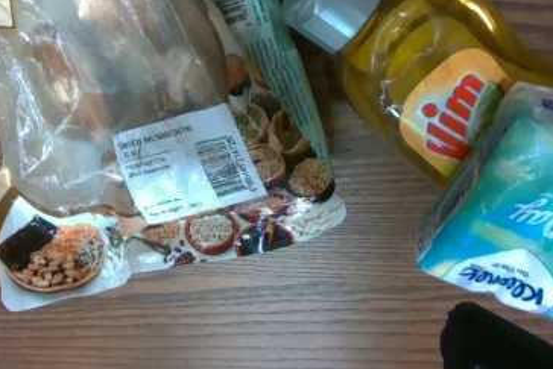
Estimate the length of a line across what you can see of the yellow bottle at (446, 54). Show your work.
Physical size ≈ 5.9 cm
Opposite edges: (384, 133), (488, 2)
Apparent size = √((488 - 384)² + (133 - 2)²) = 167 px
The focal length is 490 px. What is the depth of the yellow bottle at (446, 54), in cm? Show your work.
Depth = focal length · physical size / apparent size = 490 · 5.9 / 167 = 17.3 cm
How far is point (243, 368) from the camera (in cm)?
30.1
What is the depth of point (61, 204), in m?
0.202
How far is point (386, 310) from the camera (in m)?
0.263
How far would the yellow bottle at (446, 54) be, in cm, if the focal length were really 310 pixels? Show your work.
Depth = focal length · physical size / apparent size = 310 · 5.9 / 167 = 11.0 cm
